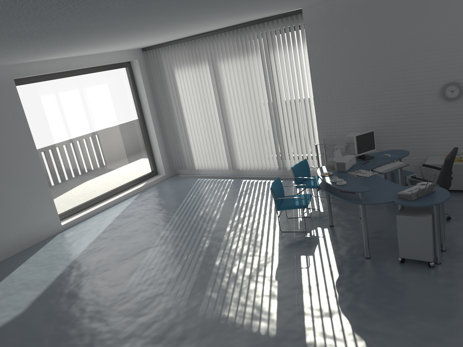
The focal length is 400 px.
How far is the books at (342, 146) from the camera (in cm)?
719.5
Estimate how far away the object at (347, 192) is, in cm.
499.7
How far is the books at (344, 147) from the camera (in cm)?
720.1
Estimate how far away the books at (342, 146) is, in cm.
718.9
